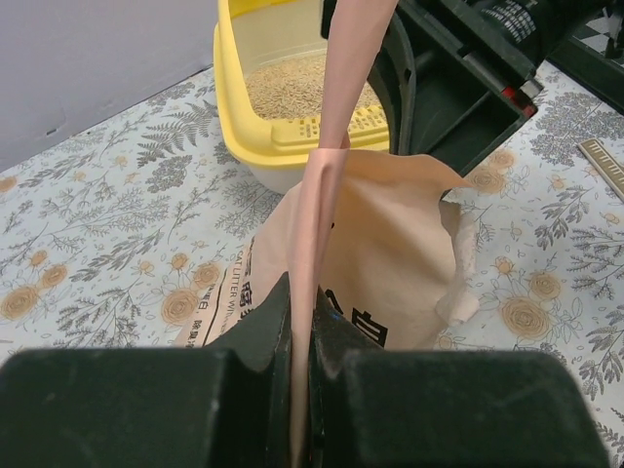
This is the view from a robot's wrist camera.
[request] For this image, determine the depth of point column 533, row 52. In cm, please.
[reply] 22.3 centimeters
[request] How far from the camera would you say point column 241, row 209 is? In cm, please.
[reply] 45.2 centimeters
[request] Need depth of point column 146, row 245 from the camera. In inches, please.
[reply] 17.1 inches
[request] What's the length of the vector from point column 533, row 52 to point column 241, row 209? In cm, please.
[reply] 32.0 centimeters
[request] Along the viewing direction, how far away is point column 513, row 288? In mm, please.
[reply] 361 millimeters
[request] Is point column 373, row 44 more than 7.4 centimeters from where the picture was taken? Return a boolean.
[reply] true
